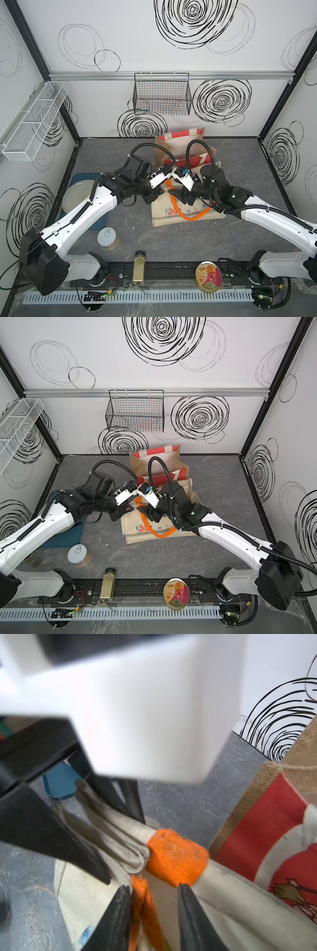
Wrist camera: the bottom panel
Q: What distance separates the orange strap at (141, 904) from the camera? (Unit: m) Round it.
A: 0.09
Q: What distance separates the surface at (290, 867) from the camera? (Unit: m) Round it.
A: 0.19
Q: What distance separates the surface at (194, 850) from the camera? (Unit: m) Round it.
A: 0.11
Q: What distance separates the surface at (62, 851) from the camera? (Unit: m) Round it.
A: 0.08
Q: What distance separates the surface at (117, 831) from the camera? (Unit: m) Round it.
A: 0.12
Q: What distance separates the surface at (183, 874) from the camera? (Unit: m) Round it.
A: 0.11
